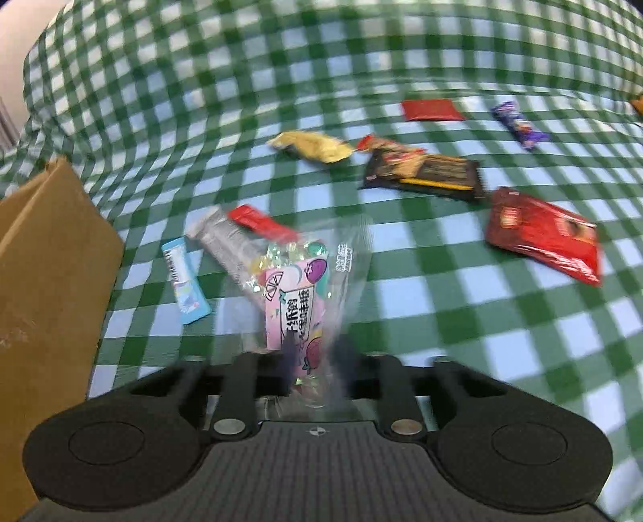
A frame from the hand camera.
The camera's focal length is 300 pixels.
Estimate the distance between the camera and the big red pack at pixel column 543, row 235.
0.181 m.
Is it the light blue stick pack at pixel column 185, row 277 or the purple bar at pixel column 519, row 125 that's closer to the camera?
The light blue stick pack.
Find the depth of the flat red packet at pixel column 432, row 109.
0.335 m.
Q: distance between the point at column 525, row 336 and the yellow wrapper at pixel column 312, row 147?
0.250 m.
